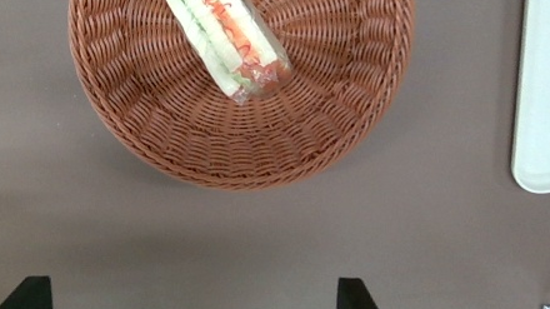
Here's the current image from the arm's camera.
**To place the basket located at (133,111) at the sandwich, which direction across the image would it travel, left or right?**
right

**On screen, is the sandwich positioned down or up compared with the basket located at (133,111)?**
up

